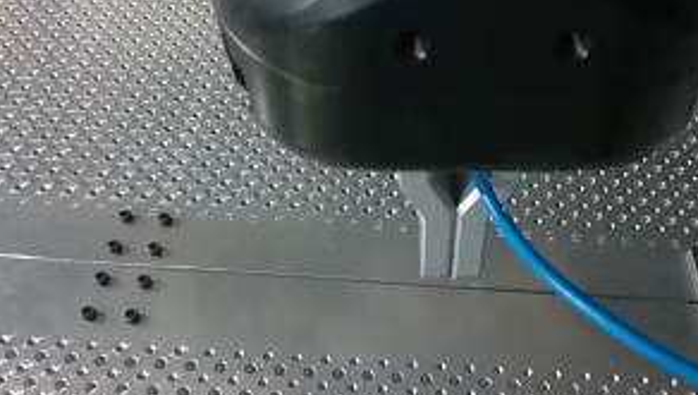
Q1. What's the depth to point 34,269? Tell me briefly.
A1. About 551 millimetres from the camera.

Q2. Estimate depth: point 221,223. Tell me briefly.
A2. About 581 millimetres.

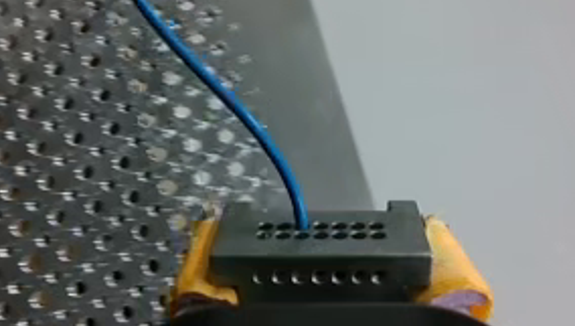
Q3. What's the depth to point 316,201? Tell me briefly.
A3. About 353 millimetres from the camera.

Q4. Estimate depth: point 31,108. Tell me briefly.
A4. About 343 millimetres.

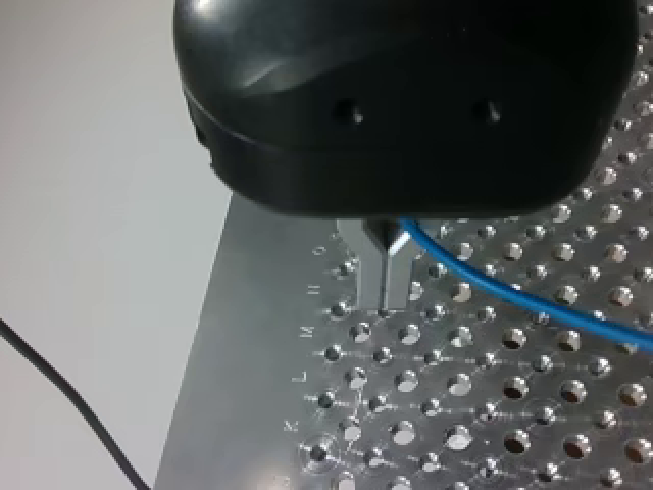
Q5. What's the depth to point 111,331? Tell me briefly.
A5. About 283 millimetres from the camera.

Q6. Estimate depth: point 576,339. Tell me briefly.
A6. About 235 millimetres.

